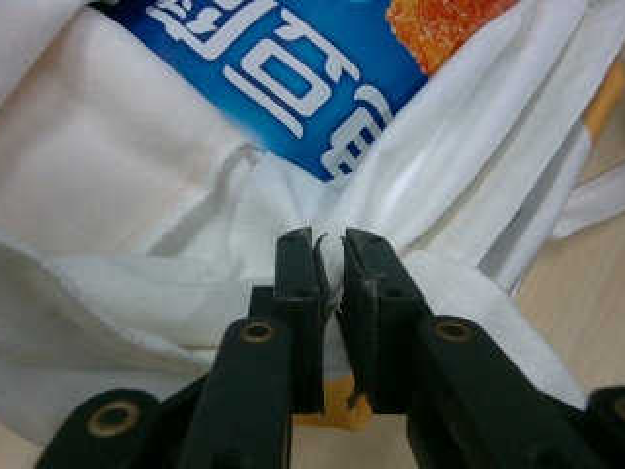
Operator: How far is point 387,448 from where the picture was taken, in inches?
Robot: 6.6
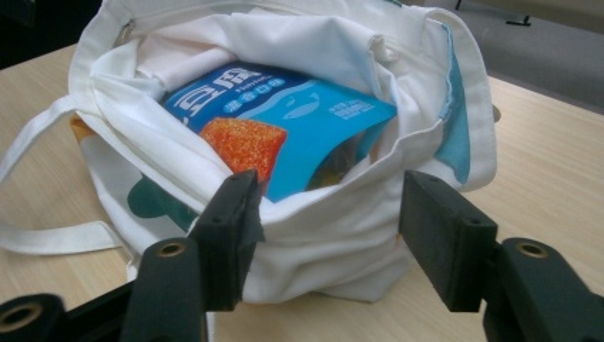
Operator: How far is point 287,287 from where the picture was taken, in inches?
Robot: 6.7
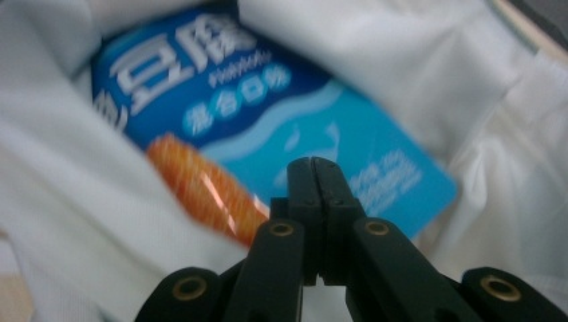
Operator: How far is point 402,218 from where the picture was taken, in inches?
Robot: 4.9
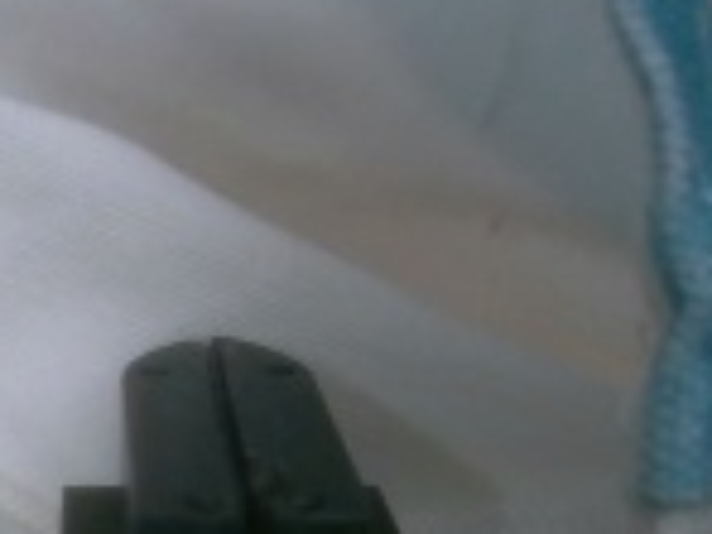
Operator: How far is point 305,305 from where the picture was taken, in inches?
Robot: 5.9
